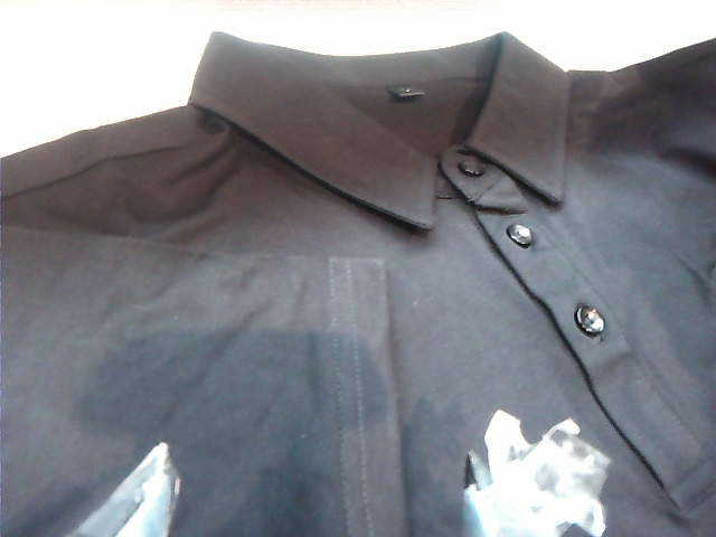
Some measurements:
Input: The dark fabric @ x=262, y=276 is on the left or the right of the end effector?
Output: Pretty sure it's left.
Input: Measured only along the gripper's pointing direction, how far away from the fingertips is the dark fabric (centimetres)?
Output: Roughly 9cm.
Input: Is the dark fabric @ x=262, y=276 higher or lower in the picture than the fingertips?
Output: The dark fabric @ x=262, y=276 is higher in the picture.
